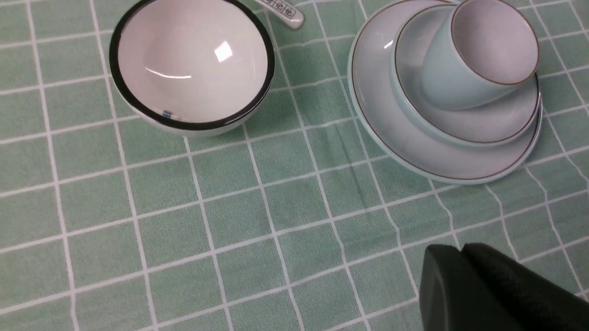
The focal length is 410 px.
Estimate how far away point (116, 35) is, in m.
0.289
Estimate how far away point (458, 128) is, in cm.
35.6
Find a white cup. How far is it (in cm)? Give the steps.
Pixel: (481, 61)
Endpoints: (446, 20), (504, 95)
Span in the image = sqrt((504 - 446)^2 + (95 - 20)^2) = 95 px
True span ≈ 6.8 cm
Distance = focal length * true span / span in the image = 410 * 6.8 / 95 = 29.3 cm
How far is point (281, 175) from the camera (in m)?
0.335
